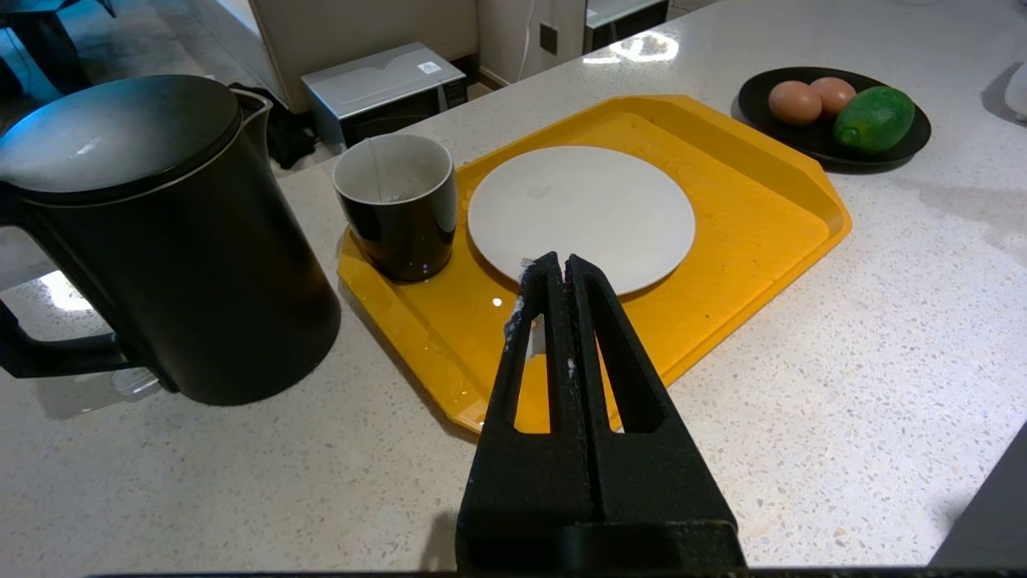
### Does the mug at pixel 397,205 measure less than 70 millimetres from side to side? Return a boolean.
False

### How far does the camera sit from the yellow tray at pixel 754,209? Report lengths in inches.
19.9 inches

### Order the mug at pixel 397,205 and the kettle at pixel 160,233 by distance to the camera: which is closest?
The kettle

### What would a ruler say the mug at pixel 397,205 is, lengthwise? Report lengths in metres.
0.119 metres

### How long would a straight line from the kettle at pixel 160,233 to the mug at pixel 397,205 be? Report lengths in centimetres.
14.4 centimetres

